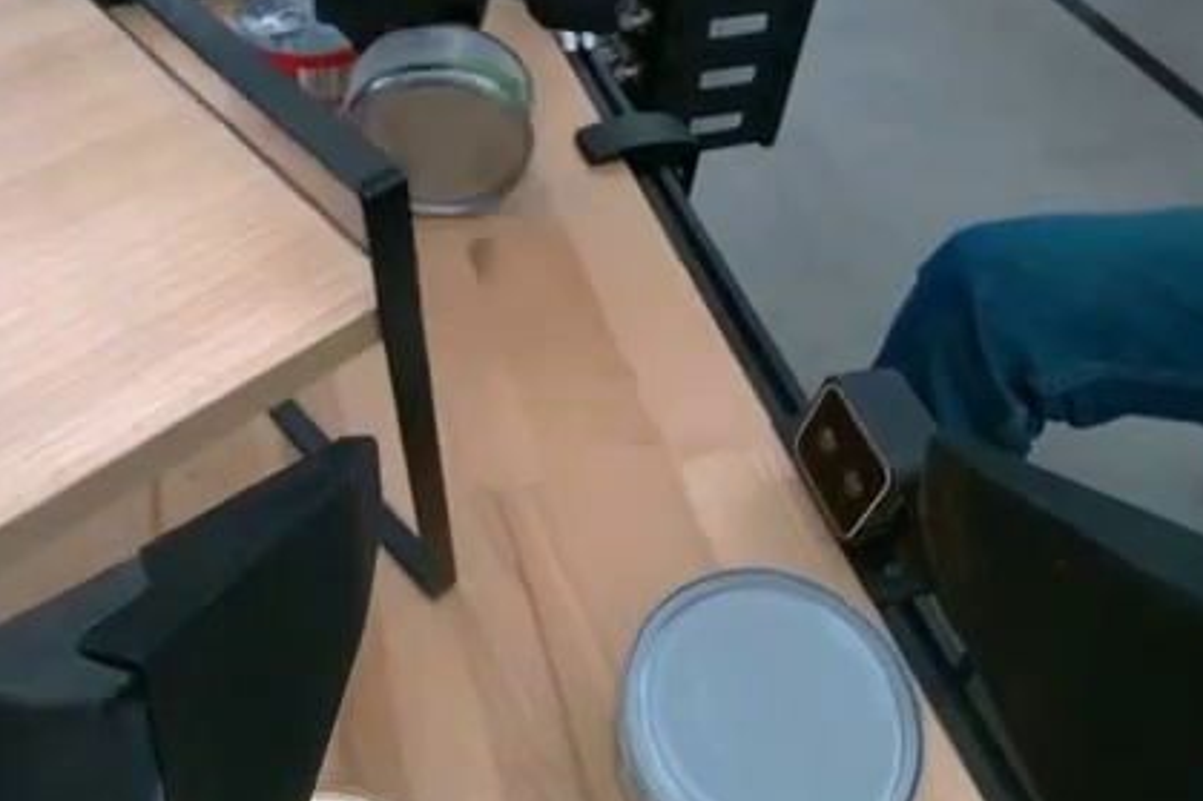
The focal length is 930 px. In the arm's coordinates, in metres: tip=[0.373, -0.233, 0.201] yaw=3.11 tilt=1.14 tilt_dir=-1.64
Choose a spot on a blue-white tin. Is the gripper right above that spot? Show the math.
Blue-white tin: at (770, 699)
Going straight down, the gripper lands at: (589, 703)
Offset right in the image ≈ 0.065 m
Offset up in the image ≈ 0.051 m
Image right, in the arm's axes = (cos(yaw), sin(yaw)) = (cos(3.11), sin(3.11)) = (-1.000, 0.032)
Image up, in the arm's axes = (-sin(yaw), cos(yaw)) = (-0.032, -1.000)
Move = offset right * image right + offset up * image up = 0.065 * (-1.000, 0.032) + 0.051 * (-0.032, -1.000) = (-0.067, -0.049) m
Goal = tip + move = (0.373, -0.233) + (-0.067, -0.049) = (0.306, -0.282) m
Distance to move = sqrt((-0.067)^2 + (-0.049)^2) = 0.083 m
Lined up (within 0.02 m)? 0.083 >= 0.02, so no
